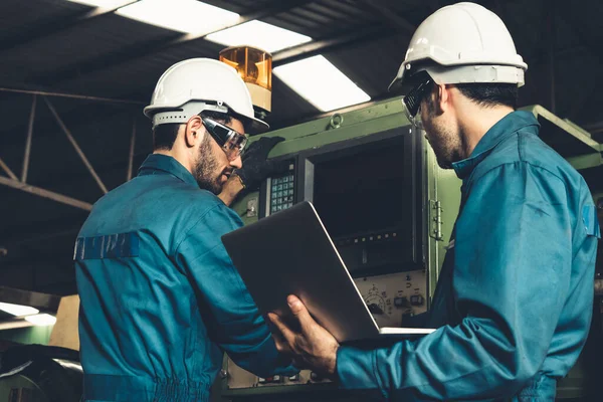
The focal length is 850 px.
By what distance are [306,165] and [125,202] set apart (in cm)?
77

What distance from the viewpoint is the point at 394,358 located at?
170cm

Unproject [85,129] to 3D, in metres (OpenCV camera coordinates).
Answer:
(-2.26, -0.75, 8.86)

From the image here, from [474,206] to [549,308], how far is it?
25 cm

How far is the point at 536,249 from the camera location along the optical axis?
1632mm

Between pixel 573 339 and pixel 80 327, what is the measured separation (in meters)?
1.26

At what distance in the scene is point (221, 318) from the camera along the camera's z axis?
2148 mm

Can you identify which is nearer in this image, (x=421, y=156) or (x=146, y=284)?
(x=146, y=284)

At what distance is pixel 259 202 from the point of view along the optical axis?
3010 millimetres

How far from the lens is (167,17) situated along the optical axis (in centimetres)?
677

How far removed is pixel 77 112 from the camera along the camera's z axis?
336 inches

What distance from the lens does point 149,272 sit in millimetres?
2123

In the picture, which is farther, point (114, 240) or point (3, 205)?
point (3, 205)

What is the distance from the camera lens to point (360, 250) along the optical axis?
2.64 meters

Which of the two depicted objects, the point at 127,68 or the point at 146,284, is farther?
the point at 127,68

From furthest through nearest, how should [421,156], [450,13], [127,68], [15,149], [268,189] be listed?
[15,149]
[127,68]
[268,189]
[421,156]
[450,13]

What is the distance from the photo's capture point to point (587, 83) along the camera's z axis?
724cm

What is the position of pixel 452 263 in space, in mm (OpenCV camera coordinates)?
(350, 146, 1958)

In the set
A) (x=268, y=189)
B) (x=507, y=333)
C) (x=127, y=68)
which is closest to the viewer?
(x=507, y=333)

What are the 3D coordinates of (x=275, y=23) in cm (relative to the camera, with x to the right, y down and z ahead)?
(-21, -145, 692)

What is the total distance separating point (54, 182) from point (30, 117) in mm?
2670

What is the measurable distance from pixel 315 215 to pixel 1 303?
7.69 metres

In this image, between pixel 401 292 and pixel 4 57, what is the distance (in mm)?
5836
